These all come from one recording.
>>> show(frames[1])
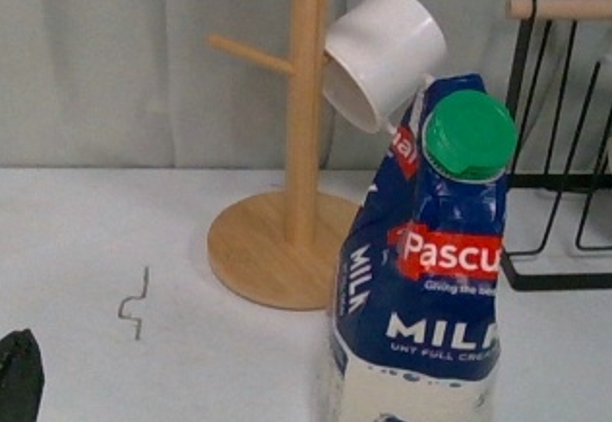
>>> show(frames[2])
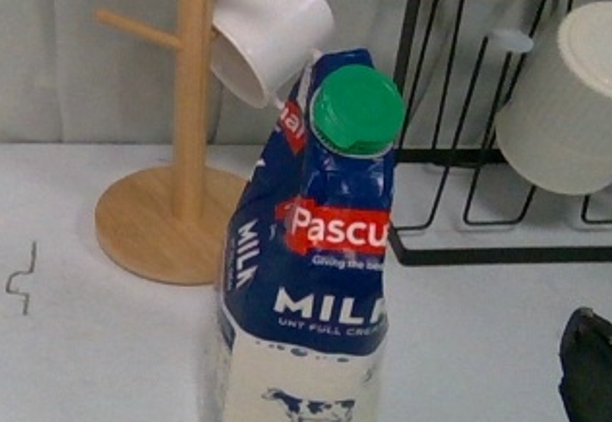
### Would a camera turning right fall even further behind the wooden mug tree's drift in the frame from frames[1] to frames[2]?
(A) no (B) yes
B

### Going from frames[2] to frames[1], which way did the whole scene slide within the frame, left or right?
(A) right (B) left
A

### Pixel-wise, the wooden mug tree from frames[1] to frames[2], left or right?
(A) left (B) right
A

